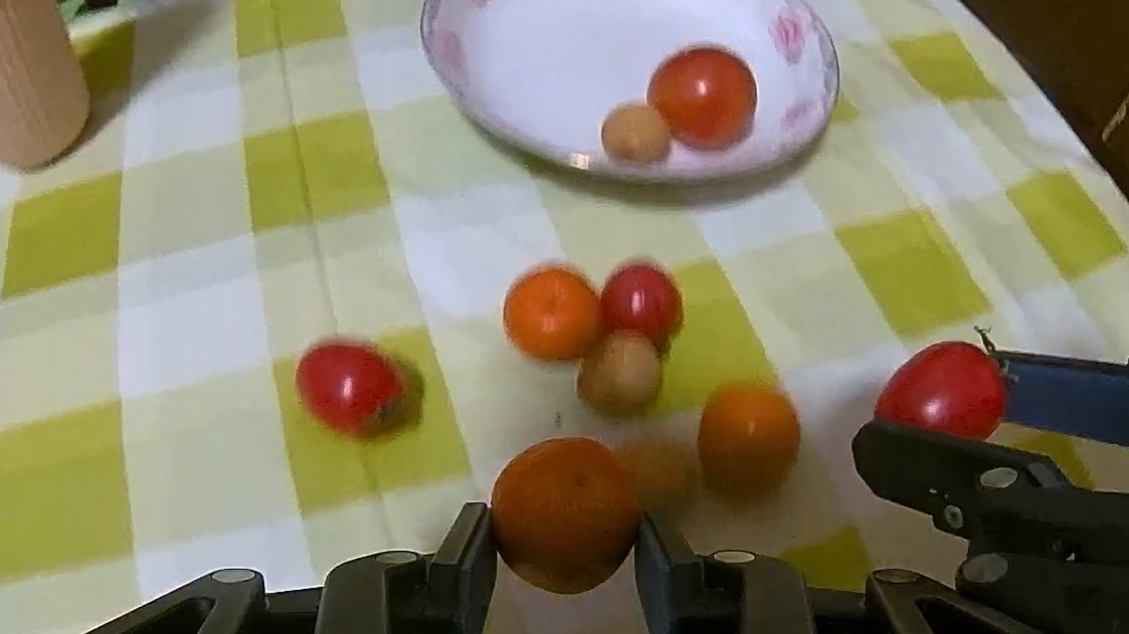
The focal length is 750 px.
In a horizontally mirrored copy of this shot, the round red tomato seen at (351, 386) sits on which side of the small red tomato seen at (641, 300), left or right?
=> right
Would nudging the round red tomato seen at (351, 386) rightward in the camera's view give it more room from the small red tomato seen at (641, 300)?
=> no
